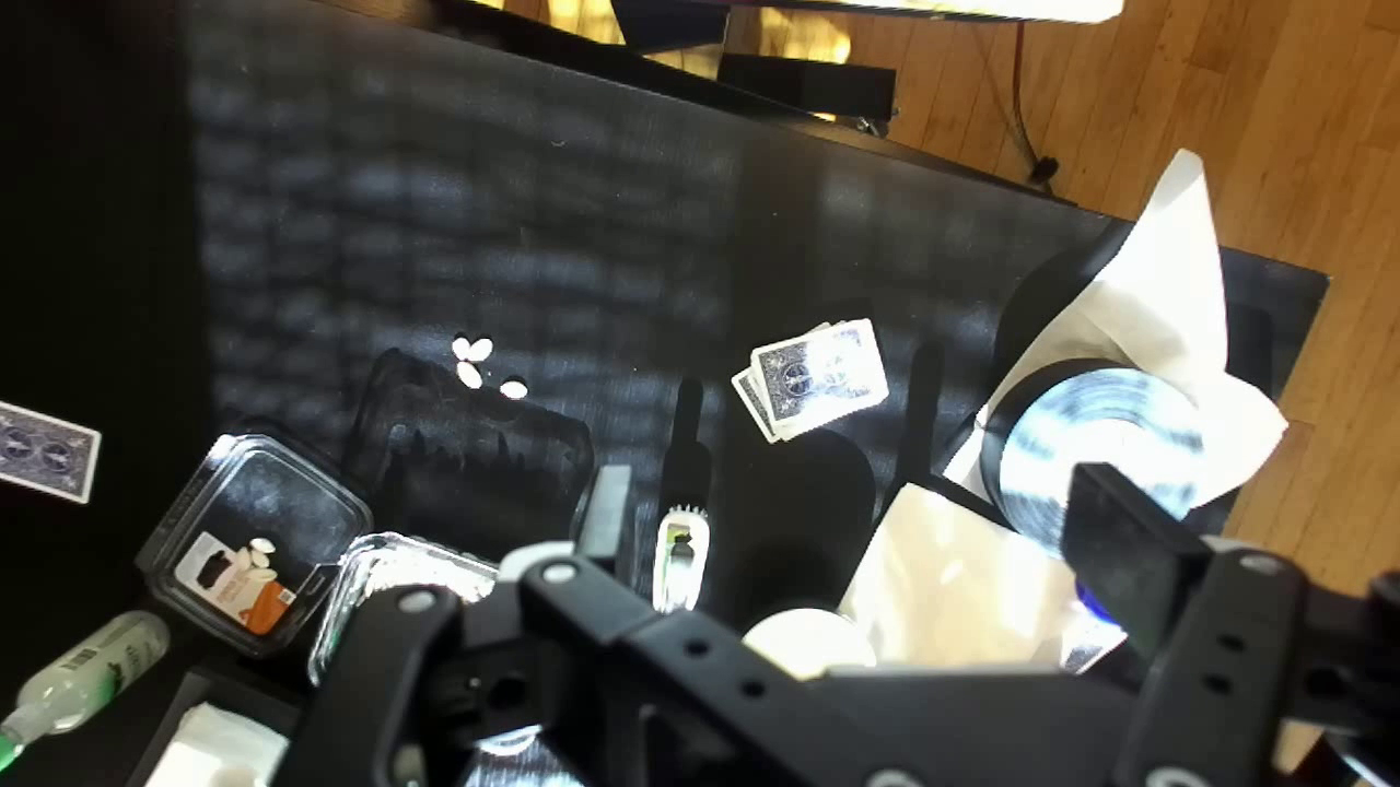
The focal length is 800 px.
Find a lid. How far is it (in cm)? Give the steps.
Pixel: (265, 520)
Endpoints: (182, 491), (326, 591)
Size in the image = sqrt((326 - 182)^2 + (591 - 491)^2) = 175 px
Real size ≈ 13.8 cm
Depth = focal length * real size / size in the image = 800 * 13.8 / 175 = 63.1 cm
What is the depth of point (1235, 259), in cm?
59.9
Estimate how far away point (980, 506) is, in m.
0.645
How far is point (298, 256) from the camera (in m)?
0.608
